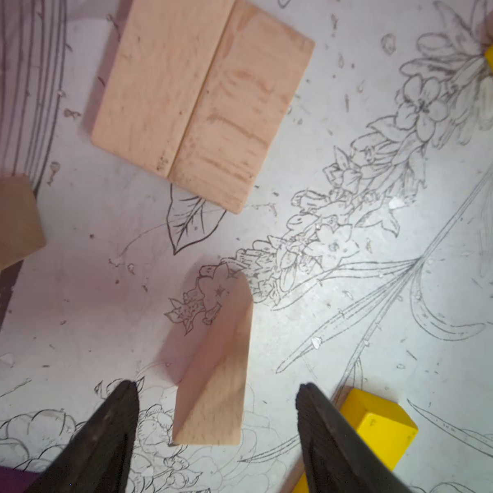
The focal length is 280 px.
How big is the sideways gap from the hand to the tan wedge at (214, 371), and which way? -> 0.2 cm to the left
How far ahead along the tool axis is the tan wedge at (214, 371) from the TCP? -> approx. 0.9 cm
